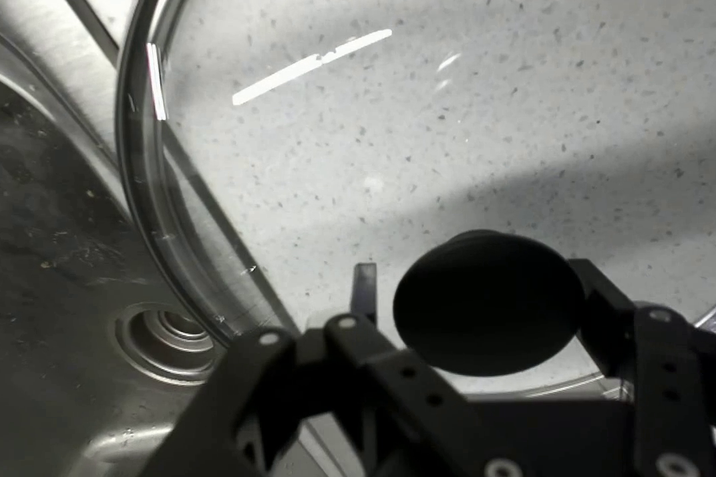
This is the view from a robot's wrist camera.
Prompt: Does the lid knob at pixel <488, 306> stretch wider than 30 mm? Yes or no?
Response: Yes.

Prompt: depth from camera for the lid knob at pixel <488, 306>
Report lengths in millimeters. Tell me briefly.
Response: The estimated depth of the lid knob at pixel <488, 306> from the camera is 151 mm.

